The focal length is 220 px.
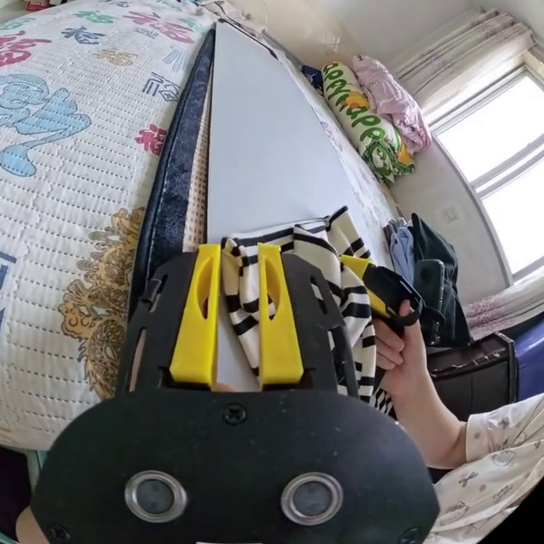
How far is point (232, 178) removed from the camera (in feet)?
0.801

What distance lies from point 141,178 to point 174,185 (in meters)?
0.034

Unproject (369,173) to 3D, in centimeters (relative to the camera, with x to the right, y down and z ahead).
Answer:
(64.1, -60.3, 125.9)

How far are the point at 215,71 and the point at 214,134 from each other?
0.252 metres

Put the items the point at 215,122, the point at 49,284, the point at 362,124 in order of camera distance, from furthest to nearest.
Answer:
the point at 362,124
the point at 215,122
the point at 49,284

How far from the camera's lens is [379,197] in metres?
1.135

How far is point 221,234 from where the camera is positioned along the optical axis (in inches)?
8.07

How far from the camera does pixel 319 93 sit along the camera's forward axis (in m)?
1.504

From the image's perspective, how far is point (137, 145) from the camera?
0.180m

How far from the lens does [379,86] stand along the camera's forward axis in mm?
1146

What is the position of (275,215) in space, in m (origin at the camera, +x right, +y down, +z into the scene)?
(0.005, -0.072, 0.277)

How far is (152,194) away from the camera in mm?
171

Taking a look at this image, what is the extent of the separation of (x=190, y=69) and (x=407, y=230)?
82.6 centimetres

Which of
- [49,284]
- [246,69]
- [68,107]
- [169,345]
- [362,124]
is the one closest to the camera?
[169,345]

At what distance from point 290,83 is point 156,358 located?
1.105 m

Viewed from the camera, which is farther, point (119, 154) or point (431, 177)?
point (431, 177)

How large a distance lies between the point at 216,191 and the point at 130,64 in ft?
0.939

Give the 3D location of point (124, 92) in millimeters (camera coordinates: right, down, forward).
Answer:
(-188, -232, 181)

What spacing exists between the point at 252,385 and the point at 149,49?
1.853 feet

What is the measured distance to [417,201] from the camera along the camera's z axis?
155.2cm

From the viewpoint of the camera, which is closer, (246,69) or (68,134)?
(68,134)

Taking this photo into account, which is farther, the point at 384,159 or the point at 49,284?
the point at 384,159

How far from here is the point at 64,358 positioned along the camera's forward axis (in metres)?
0.096
